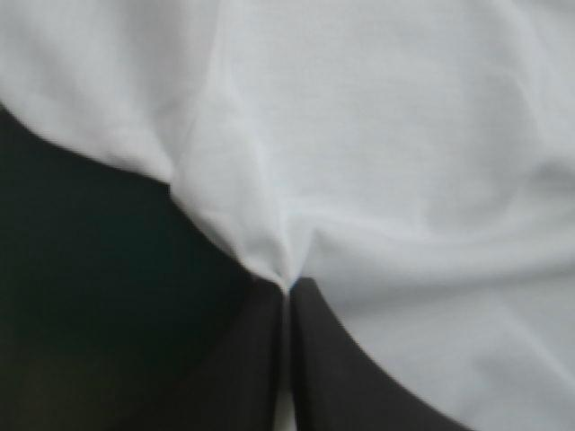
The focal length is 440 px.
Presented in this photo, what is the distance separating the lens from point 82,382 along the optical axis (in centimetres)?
12.0

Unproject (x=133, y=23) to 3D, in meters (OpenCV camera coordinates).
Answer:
(-0.040, -0.046, 0.120)

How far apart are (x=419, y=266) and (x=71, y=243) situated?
3.81 inches

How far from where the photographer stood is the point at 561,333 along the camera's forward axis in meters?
0.147

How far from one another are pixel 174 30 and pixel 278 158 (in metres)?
0.045

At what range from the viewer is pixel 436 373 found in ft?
0.450

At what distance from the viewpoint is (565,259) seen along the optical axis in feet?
0.464

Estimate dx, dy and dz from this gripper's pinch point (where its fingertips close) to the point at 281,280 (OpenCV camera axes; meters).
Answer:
(-0.002, -0.007, 0.003)

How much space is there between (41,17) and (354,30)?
0.277 feet

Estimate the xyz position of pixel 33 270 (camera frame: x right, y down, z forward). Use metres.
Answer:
(-0.065, 0.020, 0.117)

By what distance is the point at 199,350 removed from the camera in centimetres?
12.5

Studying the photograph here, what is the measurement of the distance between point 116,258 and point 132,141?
0.032m

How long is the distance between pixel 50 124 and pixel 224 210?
5.0cm

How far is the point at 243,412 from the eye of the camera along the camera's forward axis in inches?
2.43

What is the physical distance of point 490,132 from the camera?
0.137 m

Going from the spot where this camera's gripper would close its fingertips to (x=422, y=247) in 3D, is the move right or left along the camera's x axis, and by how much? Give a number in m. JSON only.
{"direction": "right", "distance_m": 0.040}

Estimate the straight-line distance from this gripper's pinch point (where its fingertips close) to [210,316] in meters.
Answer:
0.023

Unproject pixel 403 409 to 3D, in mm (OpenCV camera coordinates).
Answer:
(17, 30, 63)

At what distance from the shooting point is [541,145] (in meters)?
0.136

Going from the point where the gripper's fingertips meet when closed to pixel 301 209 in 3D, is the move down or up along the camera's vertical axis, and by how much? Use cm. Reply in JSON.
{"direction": "up", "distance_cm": 2.7}

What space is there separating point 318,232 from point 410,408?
0.067 metres

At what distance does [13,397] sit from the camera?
117 mm
